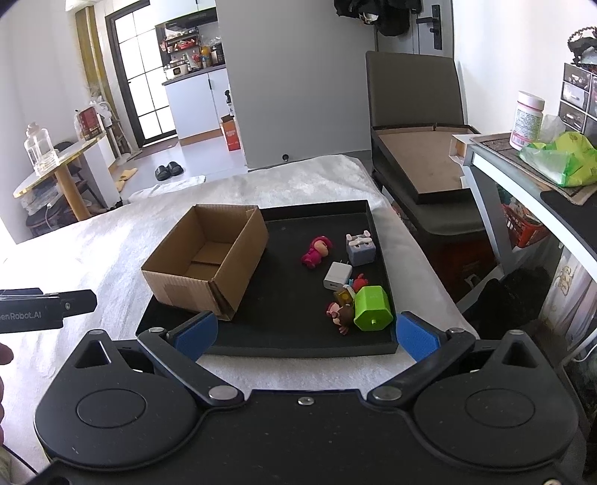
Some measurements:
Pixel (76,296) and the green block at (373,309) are 0.329 meters apart.
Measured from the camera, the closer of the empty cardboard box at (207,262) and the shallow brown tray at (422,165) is the empty cardboard box.
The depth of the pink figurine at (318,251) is 0.480 meters.
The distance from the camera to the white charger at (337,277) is 0.440 meters.
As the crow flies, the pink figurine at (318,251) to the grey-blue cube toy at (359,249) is 0.073 meters.
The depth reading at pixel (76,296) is 0.147 meters.
